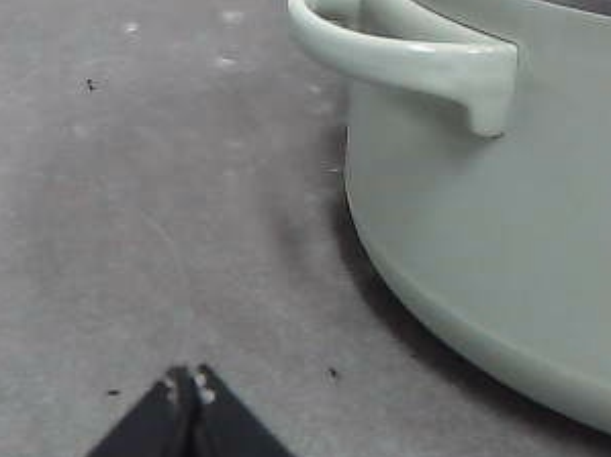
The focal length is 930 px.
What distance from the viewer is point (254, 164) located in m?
0.423

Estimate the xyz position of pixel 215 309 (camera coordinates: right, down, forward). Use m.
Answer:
(-0.032, 0.029, 0.335)

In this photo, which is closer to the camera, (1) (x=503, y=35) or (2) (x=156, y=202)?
(1) (x=503, y=35)

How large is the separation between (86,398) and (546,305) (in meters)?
0.144

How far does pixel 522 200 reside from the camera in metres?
0.243

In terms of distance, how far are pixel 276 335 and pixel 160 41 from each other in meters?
0.276

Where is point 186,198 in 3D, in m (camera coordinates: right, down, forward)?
(-0.051, -0.013, 0.397)

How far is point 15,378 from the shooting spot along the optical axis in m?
0.303

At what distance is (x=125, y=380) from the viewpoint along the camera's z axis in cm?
30.3

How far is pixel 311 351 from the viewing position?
1.039 ft

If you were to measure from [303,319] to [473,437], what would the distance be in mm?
73

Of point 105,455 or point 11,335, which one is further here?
point 11,335

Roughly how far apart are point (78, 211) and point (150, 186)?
35 millimetres

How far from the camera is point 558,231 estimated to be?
0.785ft

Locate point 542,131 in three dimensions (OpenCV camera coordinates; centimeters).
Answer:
(5.6, -2.3, 23.0)

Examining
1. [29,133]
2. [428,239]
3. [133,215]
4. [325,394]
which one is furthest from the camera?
[29,133]

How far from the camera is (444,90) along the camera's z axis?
23.1cm

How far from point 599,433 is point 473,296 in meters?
0.060

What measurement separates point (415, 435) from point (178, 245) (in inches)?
5.06

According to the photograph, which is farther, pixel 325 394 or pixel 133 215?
pixel 133 215

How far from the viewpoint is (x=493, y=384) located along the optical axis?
0.306 metres

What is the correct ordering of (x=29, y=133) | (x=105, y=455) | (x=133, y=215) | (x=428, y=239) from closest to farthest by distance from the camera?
(x=105, y=455) → (x=428, y=239) → (x=133, y=215) → (x=29, y=133)

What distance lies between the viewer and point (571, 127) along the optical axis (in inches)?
8.84
